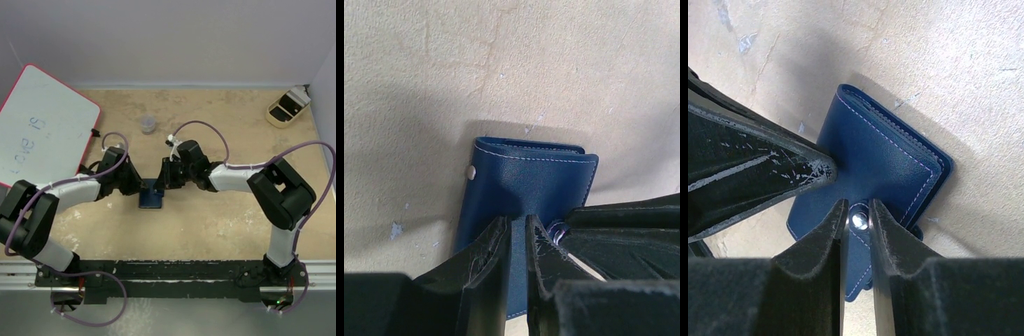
Operator: Depth to the card holder at (x=533, y=183), please. (Unit: centimetres) Tell me briefly.
Robot: Close to 15 cm.
Operator: how much left or right till im lined up with the pale snap stud at (x=471, y=170)
(Unit: centimetres) Tell me briefly.
Robot: 2 cm to the left, more or less.
